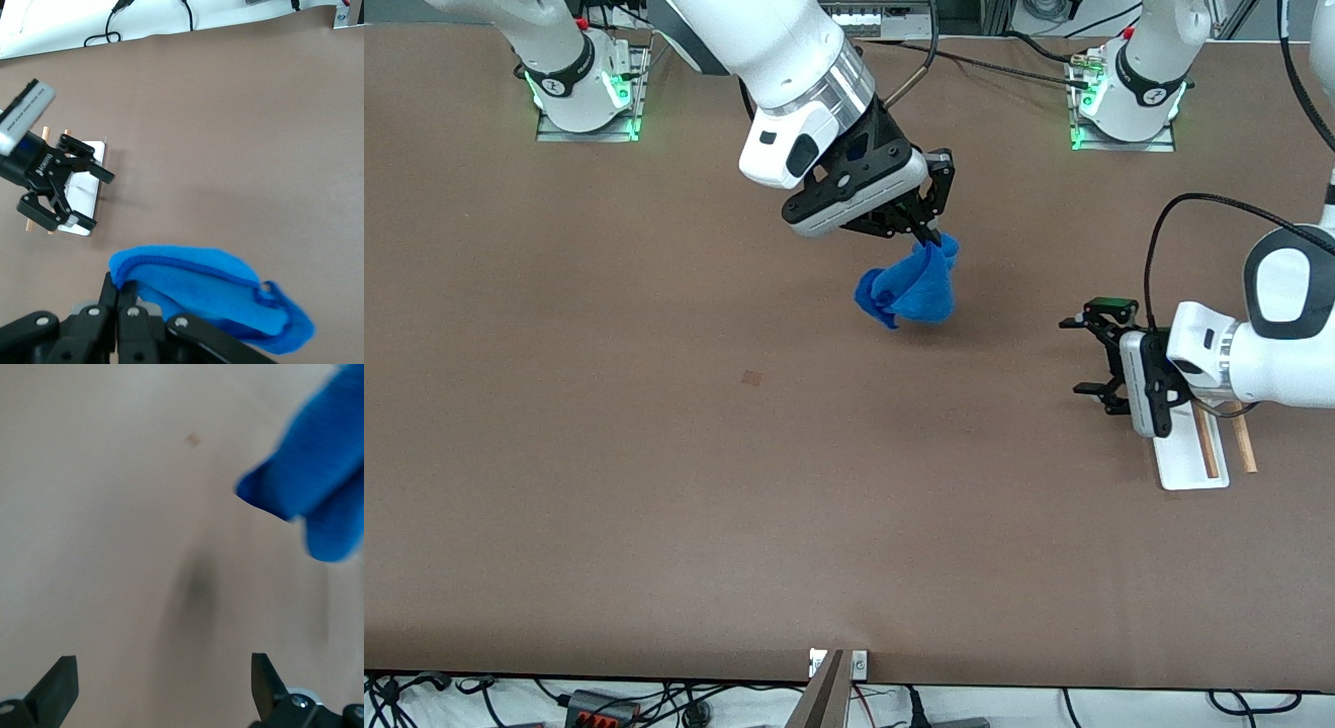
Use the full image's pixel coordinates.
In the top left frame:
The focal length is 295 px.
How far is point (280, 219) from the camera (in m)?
0.52
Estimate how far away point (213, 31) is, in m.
0.66
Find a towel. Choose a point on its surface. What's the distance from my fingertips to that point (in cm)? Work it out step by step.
Where the fingertips would meet: at (122, 289), depth ≈ 16.4 cm
Towel: at (216, 293), depth ≈ 15.9 cm
Forward = object depth - fingertip depth = 15.9 - 16.4 = -0.5 cm
Right of the fingertips ≈ 5.1 cm
Down from the fingertips ≈ 0.0 cm
Distance = √(forward² + right² + down²) = √((-0.5)² + 5.1² + 0.0²) = 5.1 cm
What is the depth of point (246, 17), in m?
0.62
